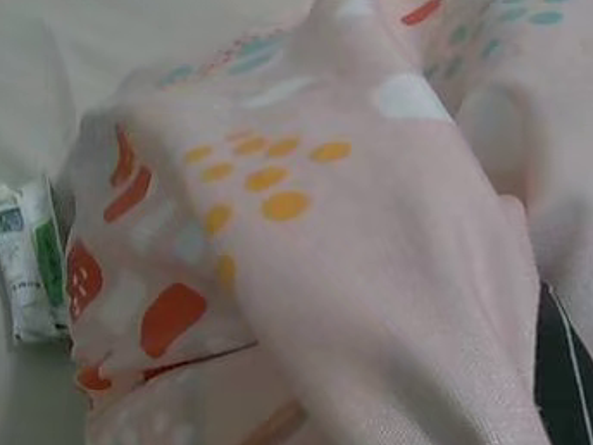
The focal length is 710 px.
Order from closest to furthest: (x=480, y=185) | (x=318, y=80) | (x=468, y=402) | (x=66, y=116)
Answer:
(x=468, y=402), (x=480, y=185), (x=318, y=80), (x=66, y=116)

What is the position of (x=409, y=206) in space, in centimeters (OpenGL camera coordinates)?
(1.4, 0.2, -8.5)

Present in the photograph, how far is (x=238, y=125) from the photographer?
12.3 cm

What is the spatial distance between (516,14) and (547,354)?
0.084m

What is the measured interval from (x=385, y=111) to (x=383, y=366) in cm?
4.8

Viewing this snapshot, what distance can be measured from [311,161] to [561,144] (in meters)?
0.040

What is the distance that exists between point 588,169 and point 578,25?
0.122ft

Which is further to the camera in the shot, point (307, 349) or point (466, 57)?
point (466, 57)

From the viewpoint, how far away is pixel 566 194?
0.331ft

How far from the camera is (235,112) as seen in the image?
0.131m

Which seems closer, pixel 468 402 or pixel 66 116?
pixel 468 402

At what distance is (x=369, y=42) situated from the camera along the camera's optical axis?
13.0 centimetres

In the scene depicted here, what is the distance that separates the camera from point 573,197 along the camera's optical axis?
0.100m

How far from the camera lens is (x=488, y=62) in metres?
0.128

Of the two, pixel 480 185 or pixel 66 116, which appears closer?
pixel 480 185

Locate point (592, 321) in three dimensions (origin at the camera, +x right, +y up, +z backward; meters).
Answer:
(0.040, -0.014, -0.092)

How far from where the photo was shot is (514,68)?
0.397ft

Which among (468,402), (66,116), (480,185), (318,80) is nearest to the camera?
(468,402)

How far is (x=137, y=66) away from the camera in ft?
2.008

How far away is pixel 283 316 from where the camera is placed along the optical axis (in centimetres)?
8.0

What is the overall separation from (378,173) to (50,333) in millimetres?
351

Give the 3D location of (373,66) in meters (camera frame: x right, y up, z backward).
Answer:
(0.013, 0.027, -0.121)

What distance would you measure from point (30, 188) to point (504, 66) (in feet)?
1.409
